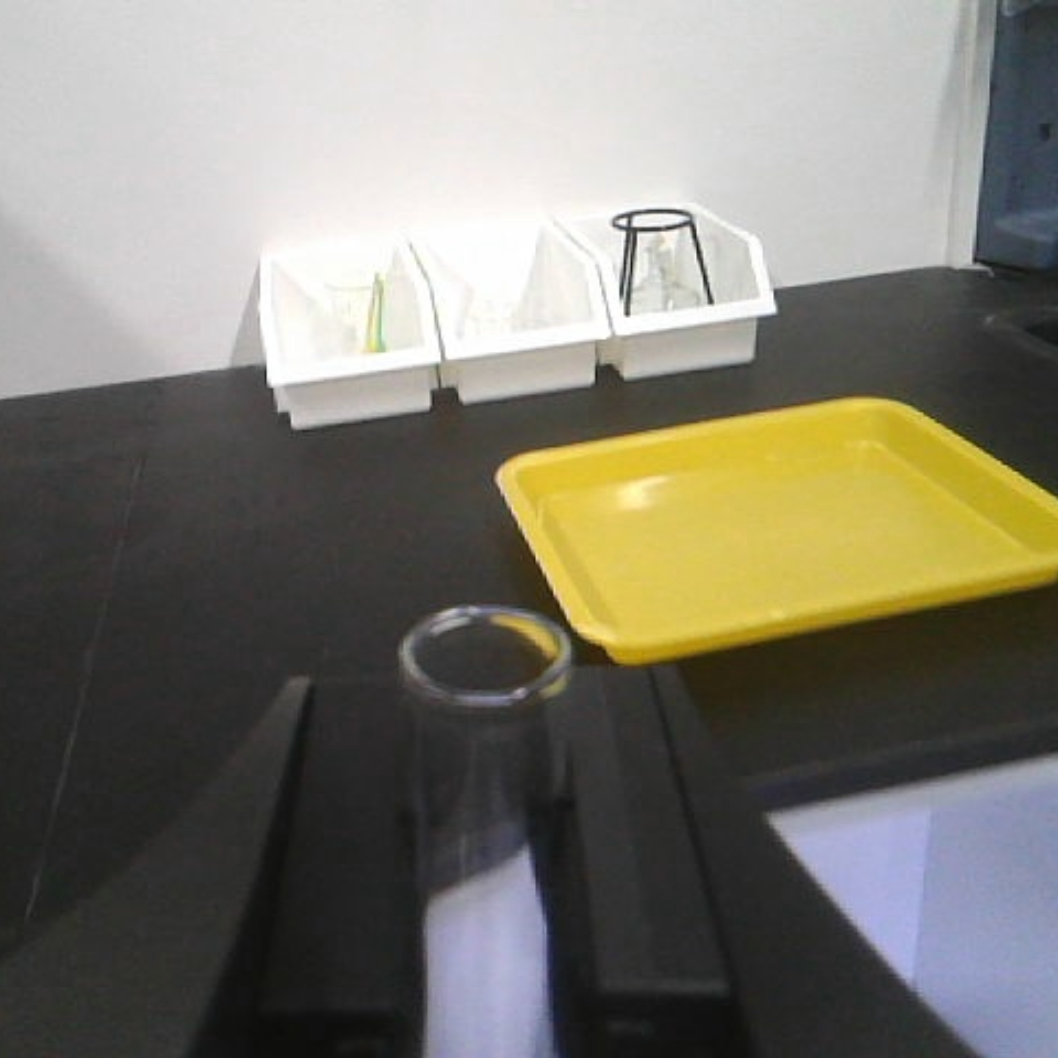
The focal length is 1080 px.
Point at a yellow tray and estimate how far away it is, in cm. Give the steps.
Location: (717, 534)
Edge pixels: (540, 565), (1027, 482)
Size in the image = sqrt((1027 - 540)^2 + (565 - 482)^2) = 494 px
True size: about 32.9 cm
Distance from the camera = focal length * true size / size in the image = 1080 * 32.9 / 494 = 71.9 cm
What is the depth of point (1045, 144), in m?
1.220
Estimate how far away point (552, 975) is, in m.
0.096
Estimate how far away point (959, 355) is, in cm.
102.6
